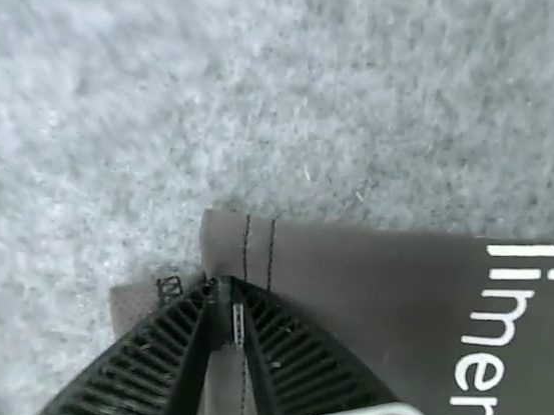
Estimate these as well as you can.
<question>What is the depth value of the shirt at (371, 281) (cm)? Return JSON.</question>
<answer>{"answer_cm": 11.1}</answer>
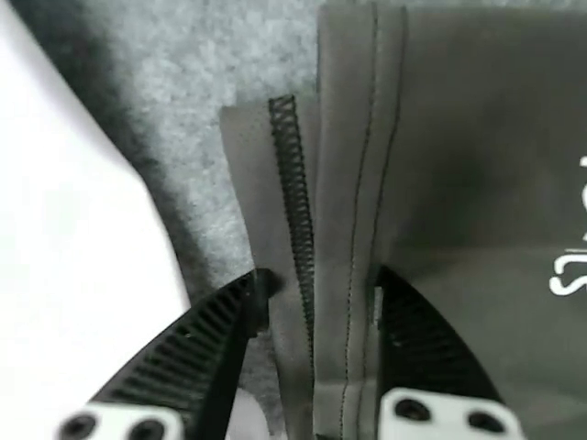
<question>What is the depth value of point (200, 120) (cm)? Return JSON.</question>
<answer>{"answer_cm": 10.6}</answer>
